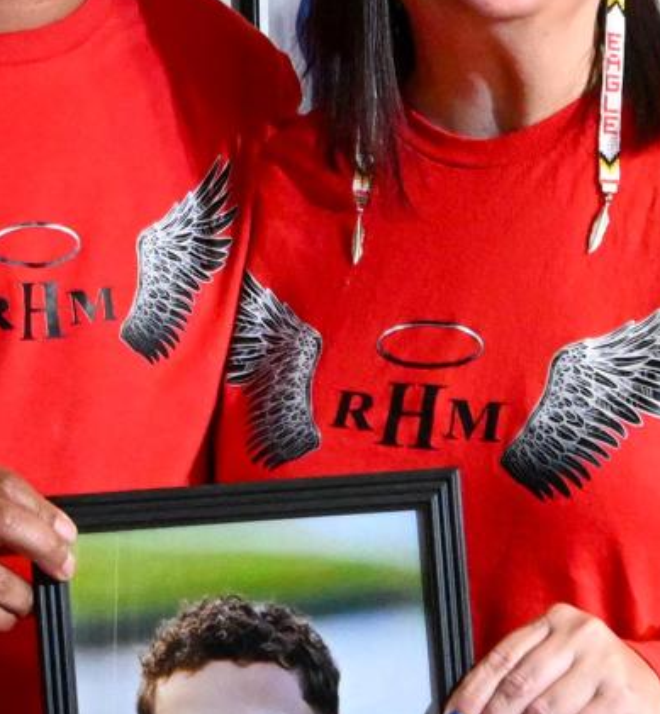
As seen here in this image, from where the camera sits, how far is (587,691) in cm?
117

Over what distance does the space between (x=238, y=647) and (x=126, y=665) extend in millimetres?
76

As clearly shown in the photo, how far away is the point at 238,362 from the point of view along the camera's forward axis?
1.40 meters

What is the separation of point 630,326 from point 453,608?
0.77 feet

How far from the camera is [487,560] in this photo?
1.28 m

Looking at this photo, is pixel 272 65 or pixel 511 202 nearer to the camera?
pixel 511 202

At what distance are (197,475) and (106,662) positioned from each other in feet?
0.81

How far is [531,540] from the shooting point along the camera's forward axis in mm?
1265

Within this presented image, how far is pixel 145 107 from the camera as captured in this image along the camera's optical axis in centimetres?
145

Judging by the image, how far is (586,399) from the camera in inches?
49.5

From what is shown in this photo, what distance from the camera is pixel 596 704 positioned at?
1169 mm

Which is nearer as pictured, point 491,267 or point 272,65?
point 491,267

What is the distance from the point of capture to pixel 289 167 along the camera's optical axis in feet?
4.72

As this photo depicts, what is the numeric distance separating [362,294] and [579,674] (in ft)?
1.07

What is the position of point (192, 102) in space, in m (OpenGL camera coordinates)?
(-0.11, 0.21, -1.49)

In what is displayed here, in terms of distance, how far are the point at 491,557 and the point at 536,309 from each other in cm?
18

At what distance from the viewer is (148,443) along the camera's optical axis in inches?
54.0

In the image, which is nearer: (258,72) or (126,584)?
(126,584)

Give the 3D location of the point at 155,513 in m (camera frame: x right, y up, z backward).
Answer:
(-0.11, -0.10, -1.19)

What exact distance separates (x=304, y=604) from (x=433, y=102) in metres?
0.41

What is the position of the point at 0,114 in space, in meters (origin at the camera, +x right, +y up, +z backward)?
(-0.25, 0.19, -1.39)
